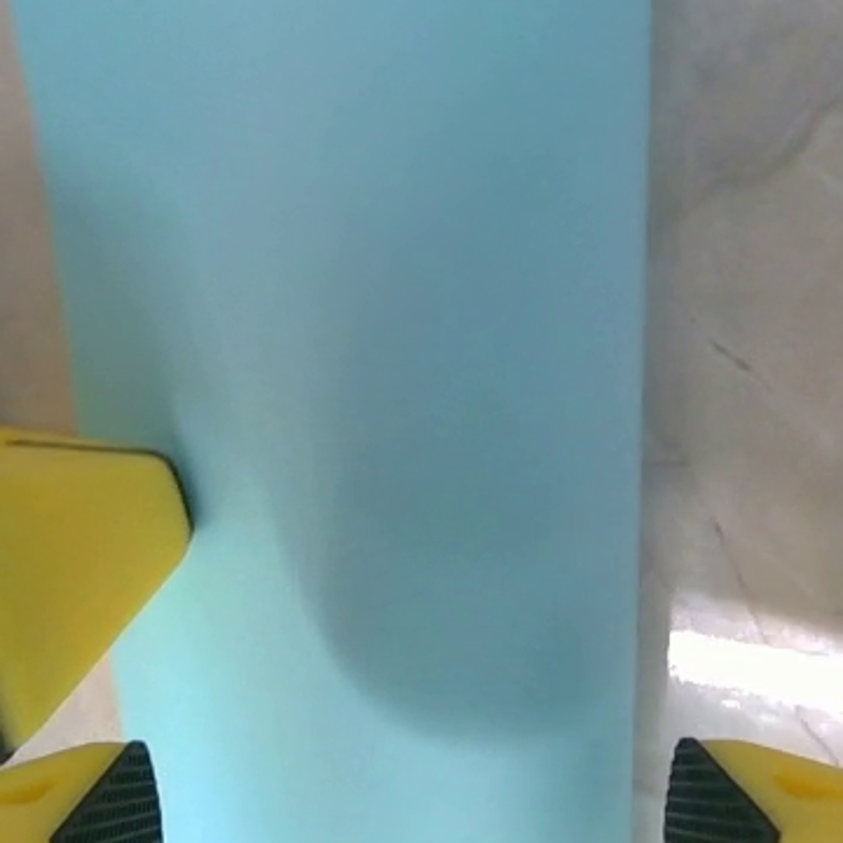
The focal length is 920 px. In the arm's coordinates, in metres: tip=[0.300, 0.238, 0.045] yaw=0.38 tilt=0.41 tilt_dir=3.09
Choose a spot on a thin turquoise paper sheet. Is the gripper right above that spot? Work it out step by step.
Thin turquoise paper sheet: at (343, 108)
Where the gripper would land: (506, 629)
Gap right in the image: about -0.020 m
Gap up in the image: about 0.067 m
Image right, in the arm's axes = (cos(yaw), sin(yaw)) = (cos(0.38), sin(0.38)) = (0.929, 0.371)
Image up, in the arm's axes = (-sin(yaw), cos(yaw)) = (-0.371, 0.929)
Move = gap right * image right + gap up * image up = -0.020 * (0.929, 0.371) + 0.067 * (-0.371, 0.929) = (-0.043, 0.055) m
Goal = tip + move = (0.300, 0.238) + (-0.043, 0.055) = (0.257, 0.293) m
Length of the move = sqrt((-0.043)^2 + 0.055^2) = 0.070 m
Lined up (within 0.02 m)? 0.070 >= 0.02, so no
